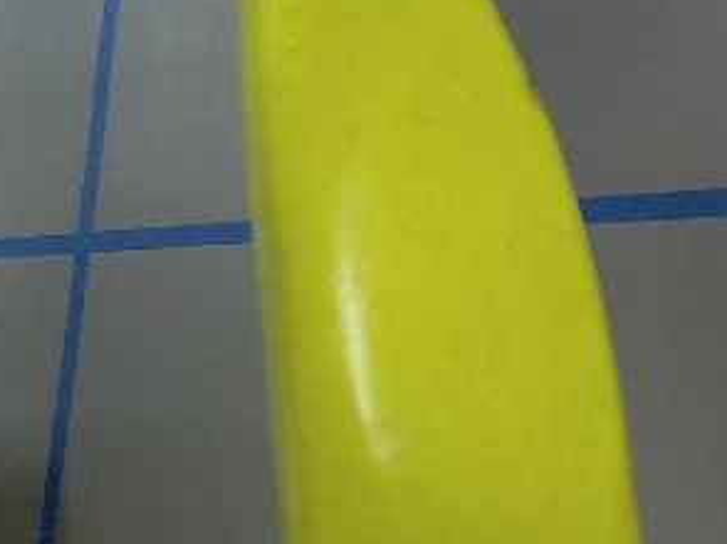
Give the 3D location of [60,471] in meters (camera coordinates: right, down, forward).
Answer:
(-0.143, 0.094, 0.531)

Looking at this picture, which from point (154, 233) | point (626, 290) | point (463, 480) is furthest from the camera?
point (154, 233)

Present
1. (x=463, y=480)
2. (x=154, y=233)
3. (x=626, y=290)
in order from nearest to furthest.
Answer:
(x=463, y=480) → (x=626, y=290) → (x=154, y=233)

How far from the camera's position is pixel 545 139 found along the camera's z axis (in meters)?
0.145

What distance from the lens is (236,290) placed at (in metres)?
0.500

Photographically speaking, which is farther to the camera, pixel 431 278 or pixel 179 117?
pixel 179 117

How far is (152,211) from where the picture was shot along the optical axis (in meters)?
0.534

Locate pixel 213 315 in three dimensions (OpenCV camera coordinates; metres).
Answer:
(-0.066, 0.019, 0.503)

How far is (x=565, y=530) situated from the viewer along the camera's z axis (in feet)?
0.387

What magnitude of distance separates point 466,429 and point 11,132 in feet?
1.718

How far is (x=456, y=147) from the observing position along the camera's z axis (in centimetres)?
13.7

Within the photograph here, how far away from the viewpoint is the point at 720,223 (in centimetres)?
39.6

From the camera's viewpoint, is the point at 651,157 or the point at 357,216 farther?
the point at 651,157

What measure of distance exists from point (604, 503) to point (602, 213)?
30.8 centimetres

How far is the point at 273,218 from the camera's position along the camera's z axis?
0.457 ft

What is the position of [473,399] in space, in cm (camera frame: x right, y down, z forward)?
(1.2, 1.4, 12.1)

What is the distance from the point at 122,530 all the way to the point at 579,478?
416 mm

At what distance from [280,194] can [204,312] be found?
0.374 metres

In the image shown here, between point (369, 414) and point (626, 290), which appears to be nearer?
point (369, 414)

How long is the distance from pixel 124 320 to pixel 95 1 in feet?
0.562

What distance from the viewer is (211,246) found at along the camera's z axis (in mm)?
512

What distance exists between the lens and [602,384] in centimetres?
12.8

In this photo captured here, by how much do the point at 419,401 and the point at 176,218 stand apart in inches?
16.45
